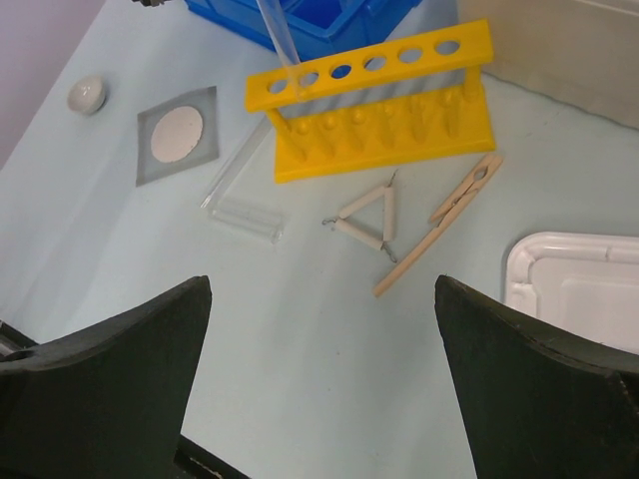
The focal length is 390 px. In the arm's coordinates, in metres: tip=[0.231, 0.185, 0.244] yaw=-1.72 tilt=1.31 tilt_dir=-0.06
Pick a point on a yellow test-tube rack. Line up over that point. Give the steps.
Yellow test-tube rack: pixel (444, 122)
Going straight down, the gripper lands at: (405, 355)
Offset right in the picture: about 0.061 m
Offset up in the picture: about 0.226 m
Picture right, in the arm's axes = (cos(yaw), sin(yaw)) = (cos(-1.72), sin(-1.72)) = (-0.149, -0.989)
Picture up, in the arm's axes = (-sin(yaw), cos(yaw)) = (0.989, -0.149)
Move = offset right * picture right + offset up * picture up = 0.061 * (-0.149, -0.989) + 0.226 * (0.989, -0.149) = (0.214, -0.094) m
Target = tip + move = (0.231, 0.185) + (0.214, -0.094) = (0.445, 0.091) m
Distance to move = sqrt(0.214^2 + (-0.094)^2) = 0.234 m
Already lined up (within 0.02 m)? 0.234 >= 0.02, so no
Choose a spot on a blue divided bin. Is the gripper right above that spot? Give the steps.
Blue divided bin: pixel (316, 37)
Going straight down, the gripper lands at: (405, 355)
Offset right in the picture: about -0.052 m
Offset up in the picture: about 0.308 m
Picture right, in the arm's axes = (cos(yaw), sin(yaw)) = (cos(-1.72), sin(-1.72)) = (-0.149, -0.989)
Picture up, in the arm's axes = (-sin(yaw), cos(yaw)) = (0.989, -0.149)
Move = offset right * picture right + offset up * picture up = -0.052 * (-0.149, -0.989) + 0.308 * (0.989, -0.149) = (0.312, 0.006) m
Target = tip + move = (0.231, 0.185) + (0.312, 0.006) = (0.543, 0.191) m
Distance to move = sqrt(0.312^2 + 0.006^2) = 0.312 m
Lined up (within 0.02 m)? 0.312 >= 0.02, so no
